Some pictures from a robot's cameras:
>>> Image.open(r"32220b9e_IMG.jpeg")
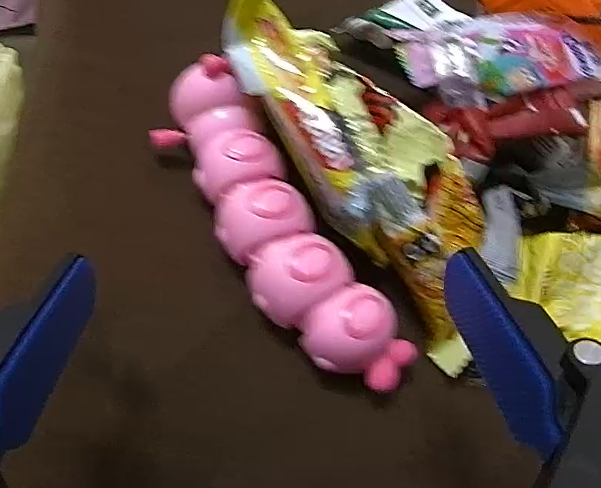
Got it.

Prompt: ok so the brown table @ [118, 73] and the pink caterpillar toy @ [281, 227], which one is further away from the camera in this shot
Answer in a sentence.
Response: Between the brown table @ [118, 73] and the pink caterpillar toy @ [281, 227], the more distant from the lens is the brown table.

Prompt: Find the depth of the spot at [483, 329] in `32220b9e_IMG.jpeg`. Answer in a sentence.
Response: The distance between the lens and the spot at [483, 329] in `32220b9e_IMG.jpeg` is 3.8in.

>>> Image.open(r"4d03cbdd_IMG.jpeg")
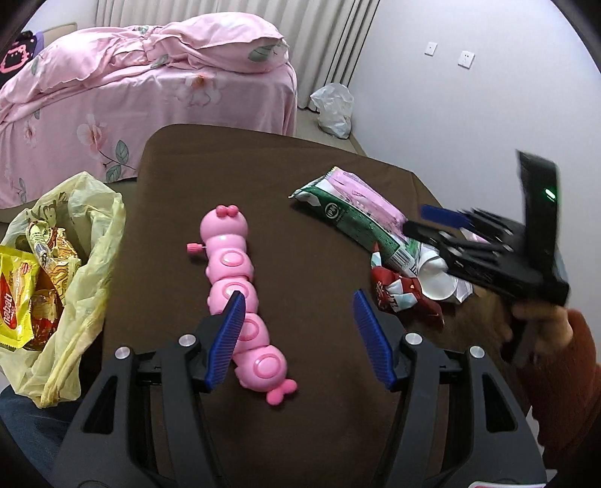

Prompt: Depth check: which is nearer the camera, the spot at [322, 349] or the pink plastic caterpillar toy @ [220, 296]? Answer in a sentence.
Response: Of the pink plastic caterpillar toy @ [220, 296] and the spot at [322, 349], the one nearer the lens is the pink plastic caterpillar toy @ [220, 296].

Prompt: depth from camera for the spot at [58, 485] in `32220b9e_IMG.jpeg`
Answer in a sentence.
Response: Along the camera's viewing axis, the spot at [58, 485] in `32220b9e_IMG.jpeg` is 4.6in out.

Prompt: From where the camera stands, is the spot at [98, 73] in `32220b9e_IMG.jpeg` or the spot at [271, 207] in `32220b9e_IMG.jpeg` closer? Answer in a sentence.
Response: Comparing the spot at [98, 73] in `32220b9e_IMG.jpeg` and the spot at [271, 207] in `32220b9e_IMG.jpeg`, the smaller distance from the camera belongs to the spot at [271, 207] in `32220b9e_IMG.jpeg`.

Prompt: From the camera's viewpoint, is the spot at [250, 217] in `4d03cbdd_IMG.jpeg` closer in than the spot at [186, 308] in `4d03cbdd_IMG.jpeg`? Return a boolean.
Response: False

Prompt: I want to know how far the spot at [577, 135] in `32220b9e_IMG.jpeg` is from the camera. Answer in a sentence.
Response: The camera's distance to the spot at [577, 135] in `32220b9e_IMG.jpeg` comes out to 7.9in.

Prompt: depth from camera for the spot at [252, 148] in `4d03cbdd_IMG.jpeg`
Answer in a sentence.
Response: The distance from the camera to the spot at [252, 148] in `4d03cbdd_IMG.jpeg` is 12.2in.

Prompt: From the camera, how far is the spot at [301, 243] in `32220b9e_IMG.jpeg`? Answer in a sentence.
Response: The camera is separated from the spot at [301, 243] in `32220b9e_IMG.jpeg` by 6.0in.

